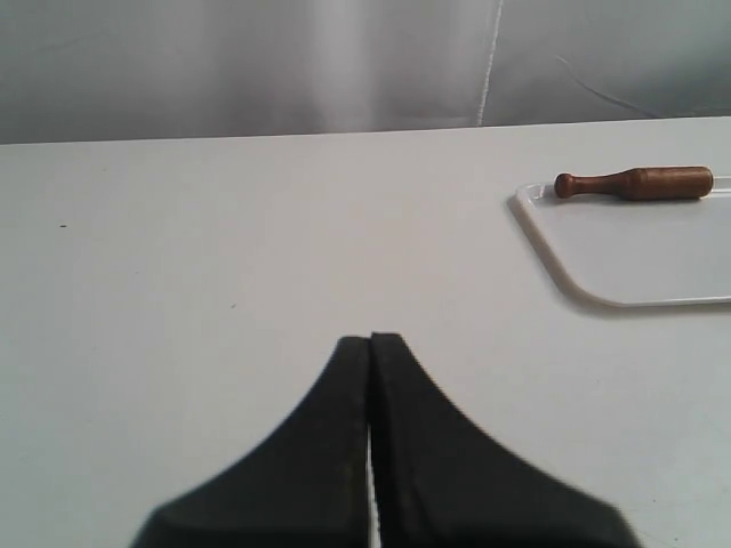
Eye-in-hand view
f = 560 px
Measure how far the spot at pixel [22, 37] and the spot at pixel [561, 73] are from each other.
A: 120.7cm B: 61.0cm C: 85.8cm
B
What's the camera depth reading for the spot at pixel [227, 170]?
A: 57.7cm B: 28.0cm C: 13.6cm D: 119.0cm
A
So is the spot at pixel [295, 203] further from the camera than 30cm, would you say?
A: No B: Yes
B
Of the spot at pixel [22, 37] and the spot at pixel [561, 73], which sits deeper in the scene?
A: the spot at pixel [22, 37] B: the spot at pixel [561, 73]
B
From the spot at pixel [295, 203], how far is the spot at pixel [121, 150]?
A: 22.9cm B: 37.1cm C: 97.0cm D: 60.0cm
A
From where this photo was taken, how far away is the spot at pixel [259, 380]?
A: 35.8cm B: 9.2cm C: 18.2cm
A
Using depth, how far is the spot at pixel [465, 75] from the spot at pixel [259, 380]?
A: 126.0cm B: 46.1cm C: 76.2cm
B
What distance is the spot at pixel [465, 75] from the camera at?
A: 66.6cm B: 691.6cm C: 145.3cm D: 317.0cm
A
